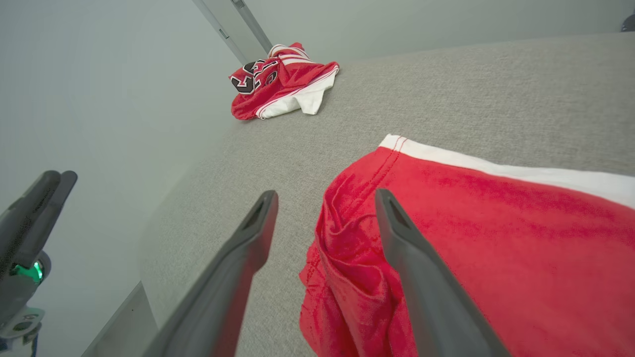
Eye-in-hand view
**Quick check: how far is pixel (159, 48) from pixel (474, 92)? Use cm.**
88.5 cm

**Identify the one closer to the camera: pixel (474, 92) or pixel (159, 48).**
Pixel (474, 92)

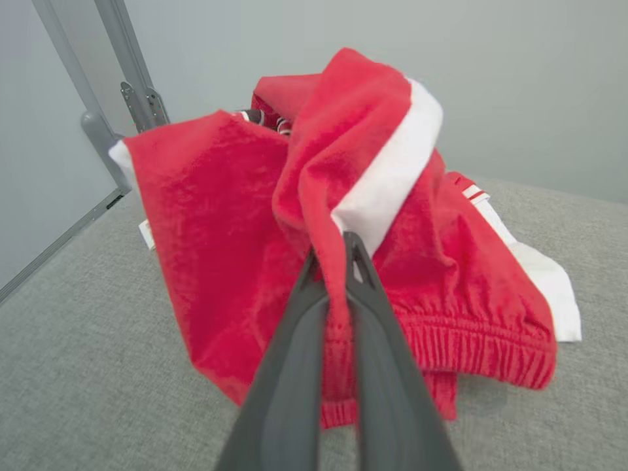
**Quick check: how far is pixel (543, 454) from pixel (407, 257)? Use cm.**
10.4 cm

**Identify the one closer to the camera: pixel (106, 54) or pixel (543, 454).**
Pixel (543, 454)

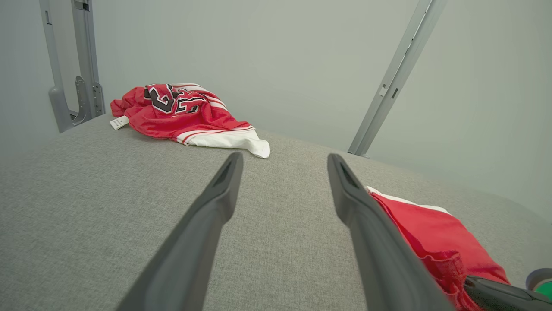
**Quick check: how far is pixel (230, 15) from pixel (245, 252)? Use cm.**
65.0 cm

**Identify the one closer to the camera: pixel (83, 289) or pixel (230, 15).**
Pixel (83, 289)

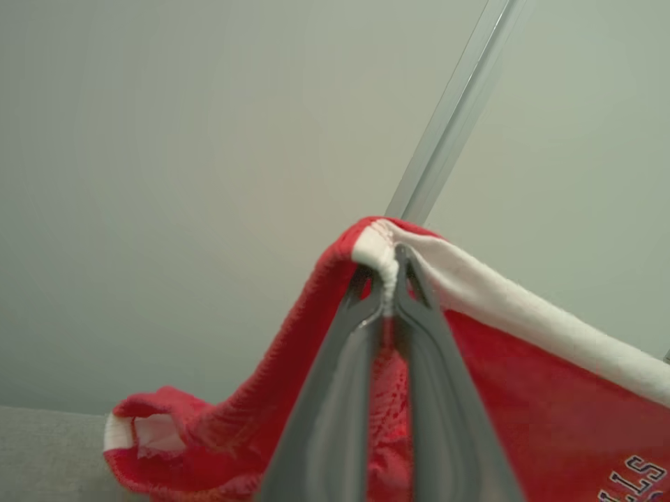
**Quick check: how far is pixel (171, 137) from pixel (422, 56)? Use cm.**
33.6 cm

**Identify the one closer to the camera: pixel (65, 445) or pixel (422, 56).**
Pixel (65, 445)

